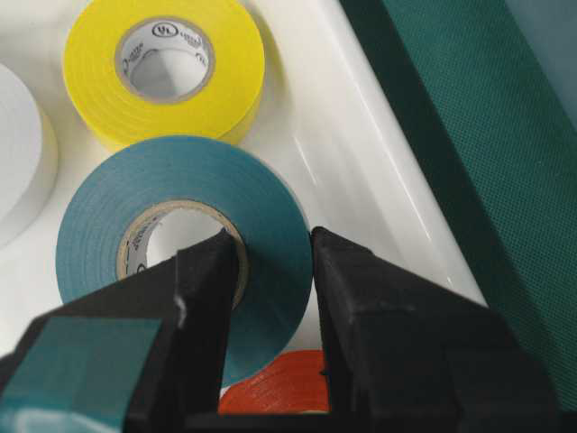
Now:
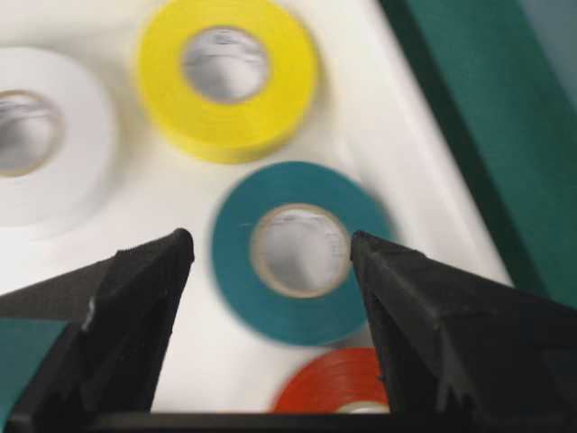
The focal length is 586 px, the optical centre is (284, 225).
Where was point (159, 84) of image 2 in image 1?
[90, 82]
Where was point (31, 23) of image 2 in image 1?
out of view
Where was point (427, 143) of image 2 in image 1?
[387, 139]
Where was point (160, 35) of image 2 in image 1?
[92, 28]
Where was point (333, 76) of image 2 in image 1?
[286, 68]
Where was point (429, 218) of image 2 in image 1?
[393, 222]
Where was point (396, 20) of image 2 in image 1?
[356, 5]
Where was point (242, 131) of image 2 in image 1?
[185, 132]
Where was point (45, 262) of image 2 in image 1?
out of view
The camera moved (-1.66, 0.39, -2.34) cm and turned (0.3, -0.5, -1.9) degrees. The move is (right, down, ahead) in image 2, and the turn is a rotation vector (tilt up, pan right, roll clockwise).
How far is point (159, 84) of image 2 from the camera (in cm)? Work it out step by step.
Same point in image 1: (90, 82)
Lens distortion: small
Corrected for the turn = (90, 82) rotated by (-0.3, 0.5, 1.9) degrees = (101, 79)
Parallax in x = 101 − 159 = -58 px
Pixels from centre = 101 − 284 = -183 px
Depth = (focal length × move right − pixels from centre × move ahead) / parallax = (586 × (-1.66) − (-183) × (-2.34)) / (-58) = (-972.76 − 428.22) / (-58) = -1400.98 / (-58) = 24.2 cm
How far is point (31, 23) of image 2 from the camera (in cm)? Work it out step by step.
Same point in image 1: out of view, so can't triangulate
Depth by eye ≈ 25.7 cm
